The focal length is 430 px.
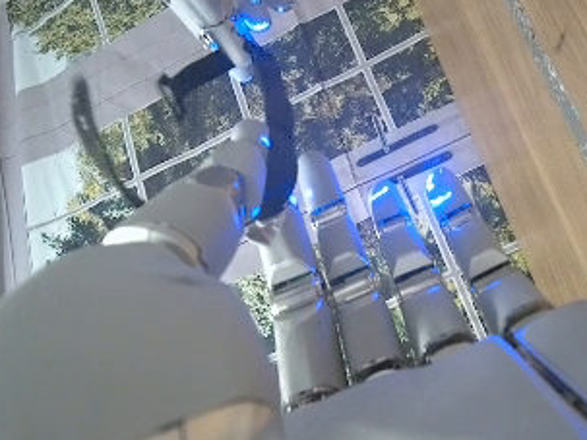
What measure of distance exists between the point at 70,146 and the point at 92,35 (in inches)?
7.89

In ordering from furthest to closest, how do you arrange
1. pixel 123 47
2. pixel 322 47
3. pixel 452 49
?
1. pixel 123 47
2. pixel 322 47
3. pixel 452 49

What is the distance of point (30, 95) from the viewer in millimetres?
884

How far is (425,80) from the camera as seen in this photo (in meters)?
0.634

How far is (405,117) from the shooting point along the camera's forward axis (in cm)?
62.6

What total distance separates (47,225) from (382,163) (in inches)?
21.27

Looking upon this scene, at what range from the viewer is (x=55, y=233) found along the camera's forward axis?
761 millimetres

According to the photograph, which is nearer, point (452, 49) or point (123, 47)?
point (452, 49)

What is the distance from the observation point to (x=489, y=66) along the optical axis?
43.1cm

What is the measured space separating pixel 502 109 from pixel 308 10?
414mm

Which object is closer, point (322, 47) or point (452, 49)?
point (452, 49)

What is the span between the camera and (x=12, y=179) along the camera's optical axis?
0.827 meters

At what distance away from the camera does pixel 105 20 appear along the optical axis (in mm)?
882

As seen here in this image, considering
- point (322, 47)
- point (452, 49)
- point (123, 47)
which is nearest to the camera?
point (452, 49)

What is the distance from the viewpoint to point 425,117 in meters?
0.615

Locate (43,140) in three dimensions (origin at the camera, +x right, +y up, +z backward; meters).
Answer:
(-0.409, 0.117, -0.837)

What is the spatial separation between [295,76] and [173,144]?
0.713 ft

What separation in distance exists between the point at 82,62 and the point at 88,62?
1.2cm

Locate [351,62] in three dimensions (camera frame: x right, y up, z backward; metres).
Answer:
(0.096, 0.219, -0.684)

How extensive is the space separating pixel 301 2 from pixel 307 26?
0.146 ft

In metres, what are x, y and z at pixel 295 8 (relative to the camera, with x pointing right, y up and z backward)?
(0.012, 0.312, -0.749)

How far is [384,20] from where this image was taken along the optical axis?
68.8cm
